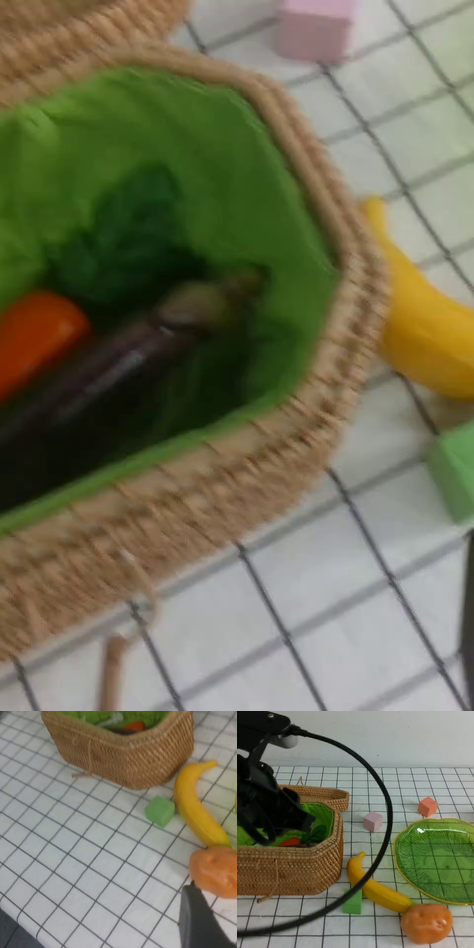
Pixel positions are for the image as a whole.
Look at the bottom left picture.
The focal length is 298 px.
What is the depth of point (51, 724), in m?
0.531
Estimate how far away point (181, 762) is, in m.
0.525
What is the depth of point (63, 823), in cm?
55.2
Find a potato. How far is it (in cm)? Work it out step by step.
Position in the image: (227, 870)
Edges: (216, 896), (235, 850)
Size in the image = √((235 − 216)² + (896 − 850)²) = 50 px
Physical size ≈ 6.2 cm
Depth = focal length × physical size ÷ size in the image = 298 × 6.2 ÷ 50 = 37.0 cm
